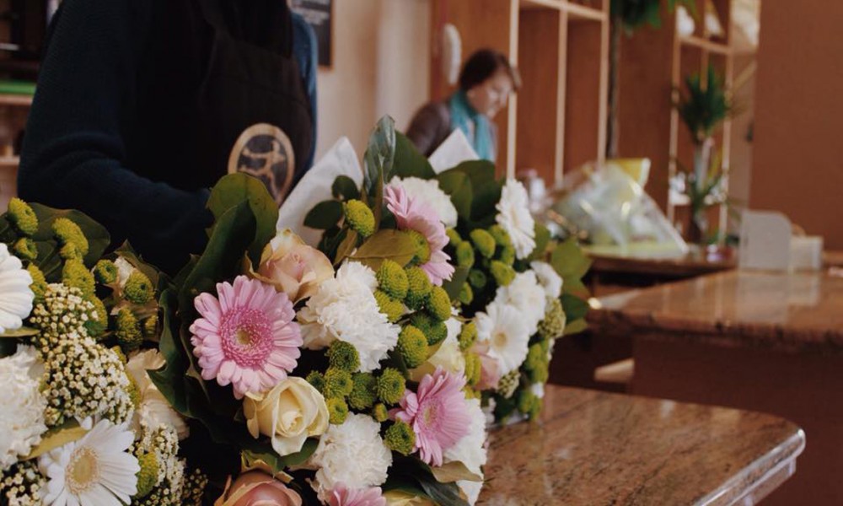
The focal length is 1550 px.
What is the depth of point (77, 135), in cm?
132.2
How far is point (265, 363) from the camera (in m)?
1.16
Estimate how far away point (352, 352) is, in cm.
117.5
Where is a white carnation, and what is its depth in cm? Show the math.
Location: (349, 316)
Opposite edges: (321, 283), (383, 357)
Size in pixels = sqrt((383 - 321)**2 + (357 - 283)**2) = 97 px
Actual size ~ 7.4 cm
Distance = focal length * actual size / size in pixels = 1550 * 7.4 / 97 = 118.2 cm
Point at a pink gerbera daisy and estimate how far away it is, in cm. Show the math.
Location: (245, 336)
Opposite edges: (225, 282), (265, 390)
Size in pixels = sqrt((265 - 225)**2 + (390 - 282)**2) = 115 px
Actual size ~ 8.6 cm
Distance = focal length * actual size / size in pixels = 1550 * 8.6 / 115 = 115.9 cm
